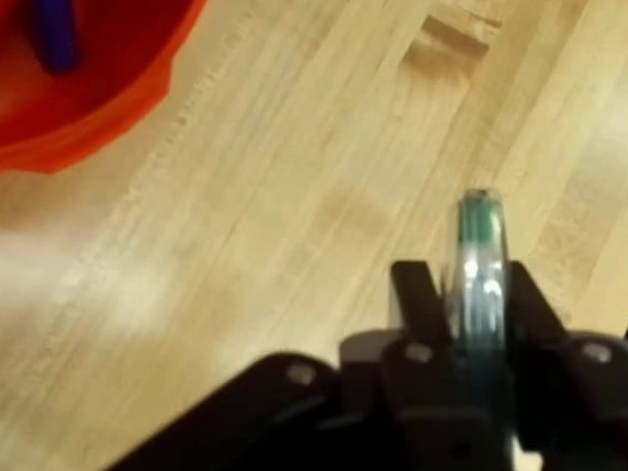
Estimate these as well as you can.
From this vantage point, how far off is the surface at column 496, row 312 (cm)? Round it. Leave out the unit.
14

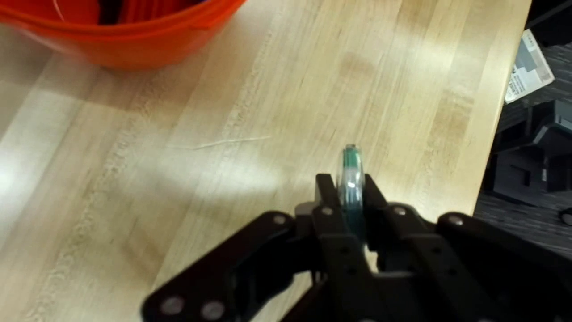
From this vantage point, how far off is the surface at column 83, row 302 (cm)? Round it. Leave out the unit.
18

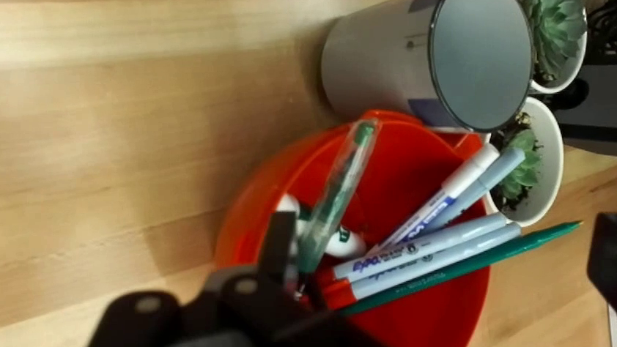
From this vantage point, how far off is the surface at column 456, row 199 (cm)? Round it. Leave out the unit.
27

